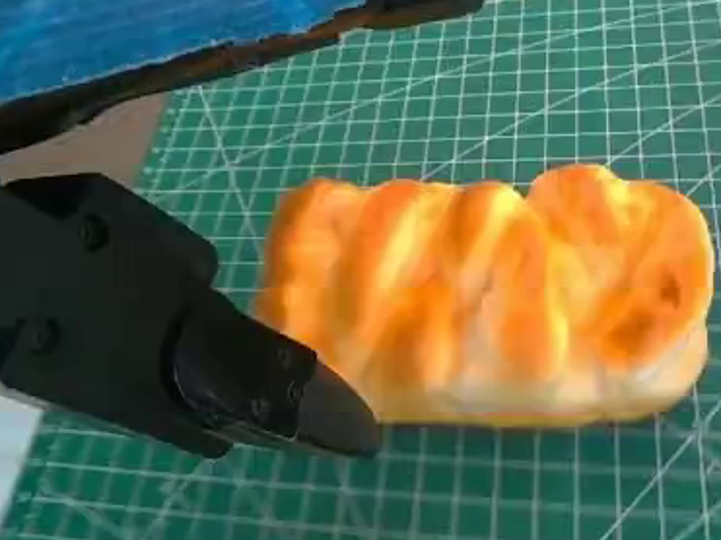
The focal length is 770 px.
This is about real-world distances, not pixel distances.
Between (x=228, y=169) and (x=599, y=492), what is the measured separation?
0.162 meters

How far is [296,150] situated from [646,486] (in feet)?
0.513

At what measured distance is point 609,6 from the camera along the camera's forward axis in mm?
271

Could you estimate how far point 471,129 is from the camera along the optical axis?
25.5cm

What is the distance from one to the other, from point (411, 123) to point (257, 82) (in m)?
0.068

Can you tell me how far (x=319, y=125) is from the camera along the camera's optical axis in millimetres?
272

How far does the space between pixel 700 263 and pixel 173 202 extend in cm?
18.1

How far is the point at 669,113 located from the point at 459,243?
0.124 m

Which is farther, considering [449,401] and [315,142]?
[315,142]

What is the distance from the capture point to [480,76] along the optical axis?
267mm

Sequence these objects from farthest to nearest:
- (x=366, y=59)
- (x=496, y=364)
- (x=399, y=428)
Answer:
(x=366, y=59)
(x=399, y=428)
(x=496, y=364)

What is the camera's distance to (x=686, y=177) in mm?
227

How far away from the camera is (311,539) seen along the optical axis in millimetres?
197

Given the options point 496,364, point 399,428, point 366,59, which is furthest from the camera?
point 366,59

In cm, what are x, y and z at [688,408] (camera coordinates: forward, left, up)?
(19.1, -8.3, -3.5)

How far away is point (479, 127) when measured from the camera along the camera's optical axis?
255 millimetres

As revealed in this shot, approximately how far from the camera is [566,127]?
0.246 meters

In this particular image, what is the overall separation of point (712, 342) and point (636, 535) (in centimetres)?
5.5

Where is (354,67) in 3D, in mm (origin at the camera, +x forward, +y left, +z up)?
(284, 2, 77)

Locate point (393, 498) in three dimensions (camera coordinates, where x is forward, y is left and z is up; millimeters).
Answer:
(197, -9, -58)

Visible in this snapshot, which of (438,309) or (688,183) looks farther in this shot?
(688,183)

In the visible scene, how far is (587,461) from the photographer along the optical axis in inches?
7.49

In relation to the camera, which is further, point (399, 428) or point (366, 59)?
point (366, 59)
